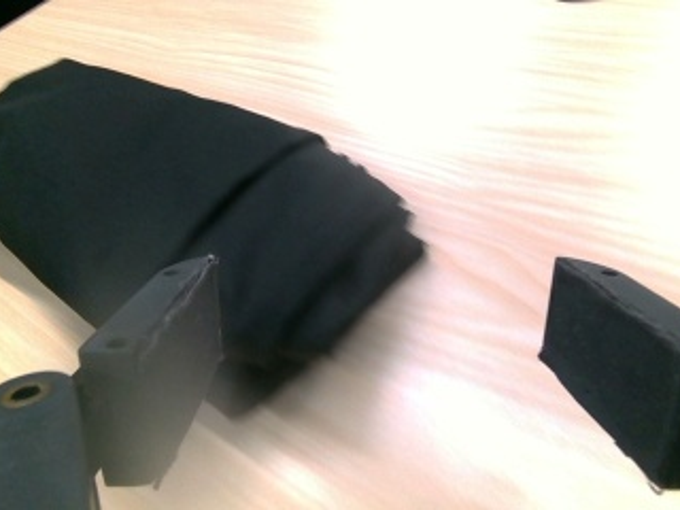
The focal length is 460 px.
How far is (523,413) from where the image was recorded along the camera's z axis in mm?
168

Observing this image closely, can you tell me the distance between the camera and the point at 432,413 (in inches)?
6.84

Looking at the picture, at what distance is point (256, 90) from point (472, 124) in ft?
0.517

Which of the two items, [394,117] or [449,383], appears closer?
[449,383]

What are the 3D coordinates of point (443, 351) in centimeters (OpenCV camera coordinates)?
(4.2, 3.9, 18.7)

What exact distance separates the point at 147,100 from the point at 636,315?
243 mm

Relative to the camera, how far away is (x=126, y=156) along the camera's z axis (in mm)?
221

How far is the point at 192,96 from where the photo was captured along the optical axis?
0.243 m

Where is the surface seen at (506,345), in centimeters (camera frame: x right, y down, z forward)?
(6.7, 3.6, 18.4)

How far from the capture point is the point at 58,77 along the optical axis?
0.914 feet

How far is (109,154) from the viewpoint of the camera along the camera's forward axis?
0.224 metres

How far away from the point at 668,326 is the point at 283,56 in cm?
33.8

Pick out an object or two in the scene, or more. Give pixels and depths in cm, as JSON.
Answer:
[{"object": "cloth", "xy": [137, 202], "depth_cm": 20.5}]

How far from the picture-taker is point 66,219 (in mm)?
210

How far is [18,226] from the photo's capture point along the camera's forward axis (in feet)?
0.728

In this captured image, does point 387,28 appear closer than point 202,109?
No

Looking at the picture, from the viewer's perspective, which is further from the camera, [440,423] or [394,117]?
[394,117]

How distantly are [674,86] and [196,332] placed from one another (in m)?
0.290
